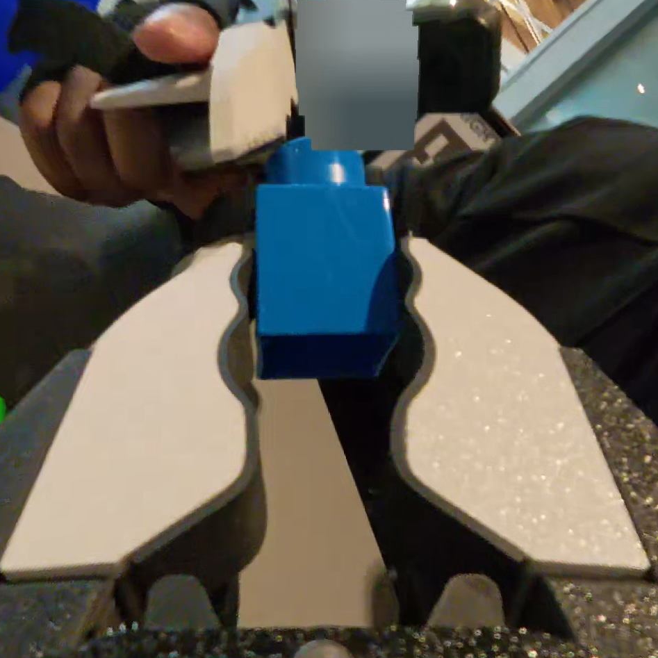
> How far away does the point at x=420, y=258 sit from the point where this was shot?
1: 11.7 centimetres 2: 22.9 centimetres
1
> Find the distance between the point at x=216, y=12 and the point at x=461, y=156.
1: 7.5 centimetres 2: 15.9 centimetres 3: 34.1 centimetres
3
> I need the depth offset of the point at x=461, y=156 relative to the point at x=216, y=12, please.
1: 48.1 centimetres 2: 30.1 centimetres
2
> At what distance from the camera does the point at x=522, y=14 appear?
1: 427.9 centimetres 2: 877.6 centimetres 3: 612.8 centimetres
1
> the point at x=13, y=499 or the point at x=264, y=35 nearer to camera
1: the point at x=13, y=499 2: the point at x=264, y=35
1
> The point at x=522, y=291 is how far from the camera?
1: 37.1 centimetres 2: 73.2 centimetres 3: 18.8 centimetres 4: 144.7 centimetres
1
